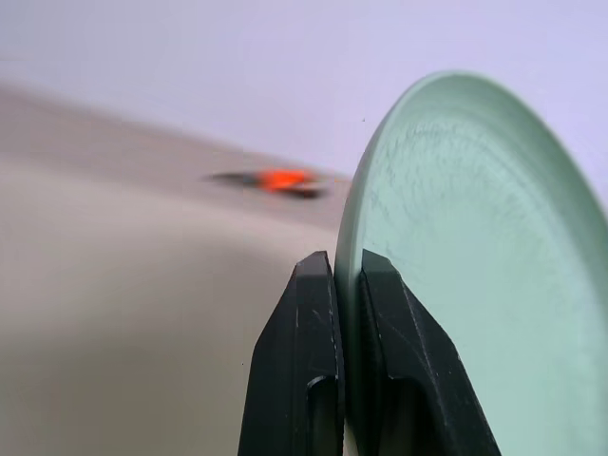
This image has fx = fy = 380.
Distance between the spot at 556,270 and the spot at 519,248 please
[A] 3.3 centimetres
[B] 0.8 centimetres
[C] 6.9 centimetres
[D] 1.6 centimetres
[A]
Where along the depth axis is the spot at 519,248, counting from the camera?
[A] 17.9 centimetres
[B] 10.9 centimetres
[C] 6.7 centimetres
[A]
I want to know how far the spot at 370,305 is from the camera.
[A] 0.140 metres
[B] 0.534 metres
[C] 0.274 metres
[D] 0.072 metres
[D]
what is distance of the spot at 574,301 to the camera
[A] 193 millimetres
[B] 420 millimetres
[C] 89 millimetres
[A]
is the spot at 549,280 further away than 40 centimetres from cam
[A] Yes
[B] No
[B]
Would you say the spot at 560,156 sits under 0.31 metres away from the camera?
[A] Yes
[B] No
[A]
